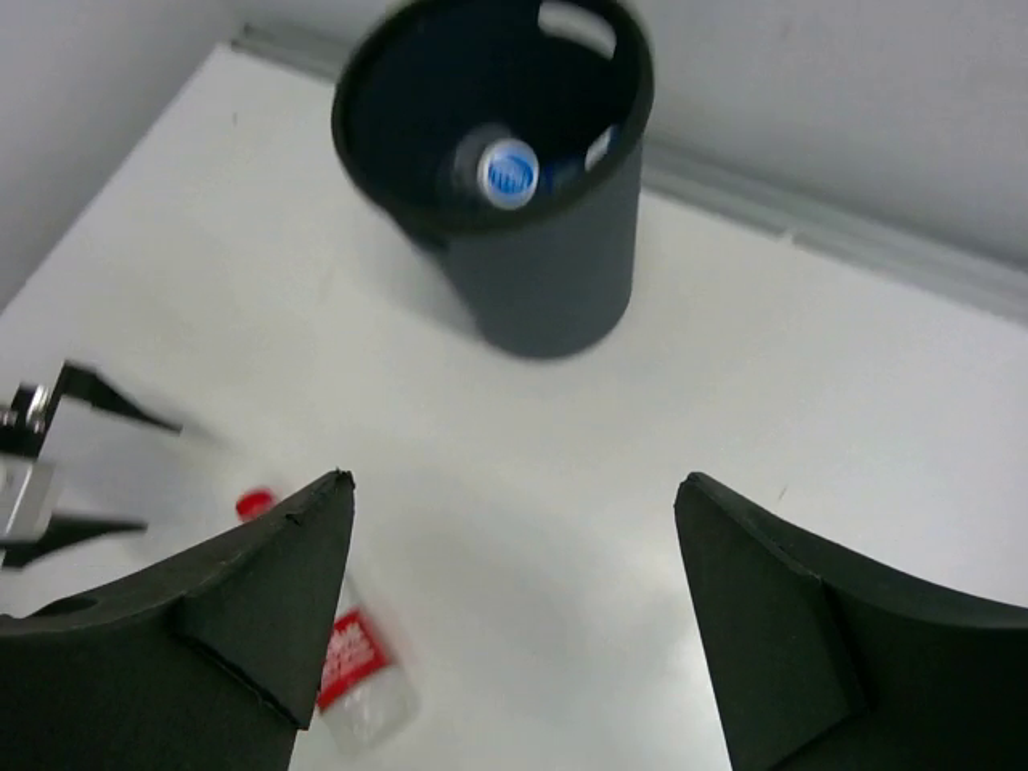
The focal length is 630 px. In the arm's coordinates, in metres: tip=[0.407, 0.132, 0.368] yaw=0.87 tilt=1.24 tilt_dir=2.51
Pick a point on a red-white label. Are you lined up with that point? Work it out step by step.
Red-white label: pixel (355, 657)
Spot straight below the gripper: (609, 597)
Offset right in the picture ≈ -0.183 m
Offset up in the picture ≈ -0.043 m
Picture right, in the arm's axes = (cos(yaw), sin(yaw)) = (cos(0.87), sin(0.87)) = (0.645, 0.764)
Picture up, in the arm's axes = (-sin(yaw), cos(yaw)) = (-0.764, 0.645)
Move = offset right · picture right + offset up · picture up = -0.183 · (0.645, 0.764) + (-0.043) · (-0.764, 0.645) = (-0.085, -0.168) m
New position = tip + move = (0.407, 0.132) + (-0.085, -0.168) = (0.322, -0.036) m
Distance to move = √((-0.085)² + (-0.168)²) = 0.188 m
Lined up (within 0.02 m)? 0.188 ≥ 0.02, so no
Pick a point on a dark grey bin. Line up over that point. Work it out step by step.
Dark grey bin: pixel (540, 272)
Spot straight below the gripper: (609, 597)
Offset right in the picture ≈ -0.023 m
Offset up in the picture ≈ 0.187 m
Picture right, in the arm's axes = (cos(yaw), sin(yaw)) = (cos(0.87), sin(0.87)) = (0.645, 0.764)
Picture up, in the arm's axes = (-sin(yaw), cos(yaw)) = (-0.764, 0.645)
Move = offset right · picture right + offset up · picture up = -0.023 · (0.645, 0.764) + 0.187 · (-0.764, 0.645) = (-0.158, 0.103) m
New position = tip + move = (0.407, 0.132) + (-0.158, 0.103) = (0.249, 0.235) m
Distance to move = √((-0.158)² + 0.103²) = 0.189 m
Lined up to begin with (within 0.02 m)? 0.189 ≥ 0.02, so no
